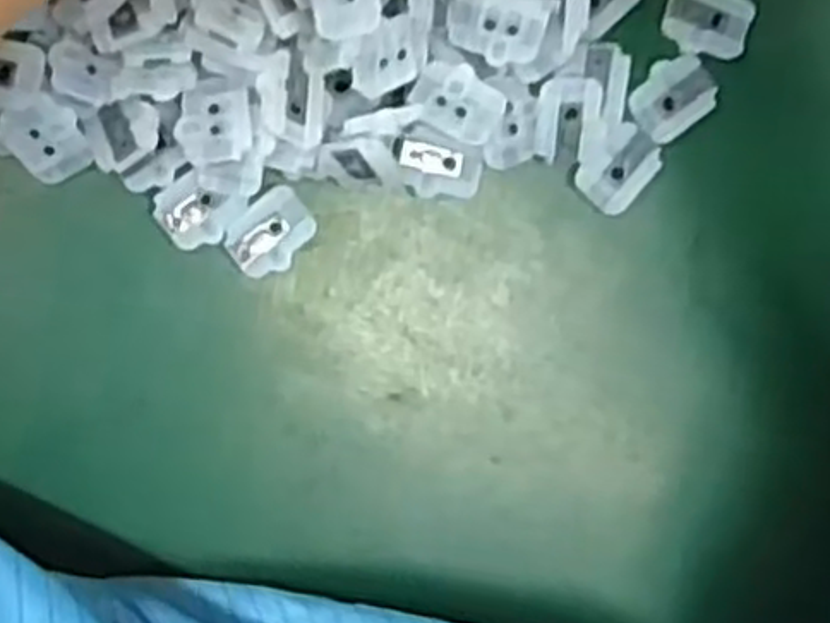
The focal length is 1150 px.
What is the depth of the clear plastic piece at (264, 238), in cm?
27.9
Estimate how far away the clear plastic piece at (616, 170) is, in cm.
29.2
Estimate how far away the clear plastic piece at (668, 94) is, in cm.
29.3
